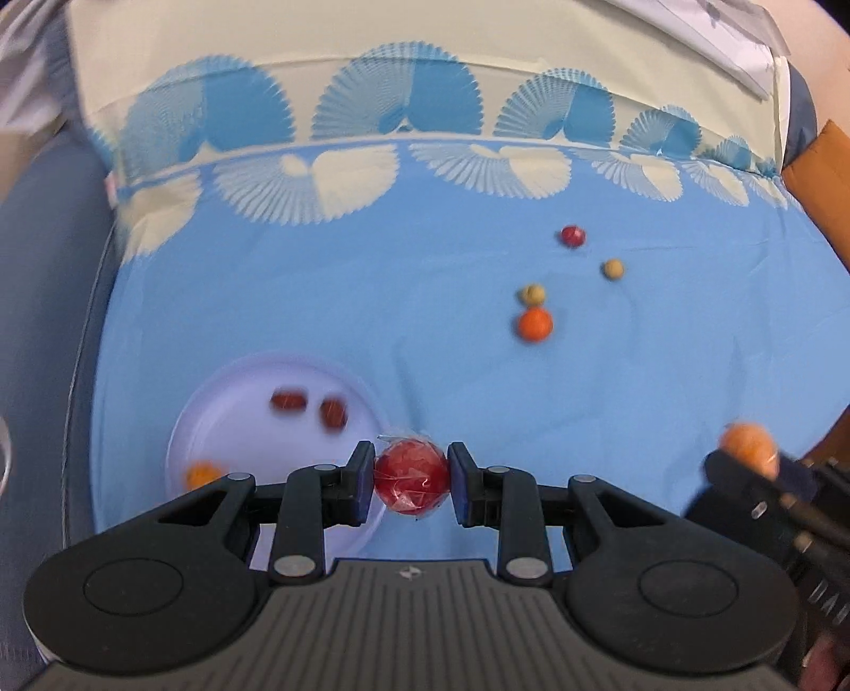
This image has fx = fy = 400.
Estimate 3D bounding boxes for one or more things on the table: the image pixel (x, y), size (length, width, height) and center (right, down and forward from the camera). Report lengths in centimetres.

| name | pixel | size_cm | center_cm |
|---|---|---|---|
| small yellow-green fruit | [532, 295] | [2.6, 2.3, 1.8] | [11.9, -5.4, 43.4] |

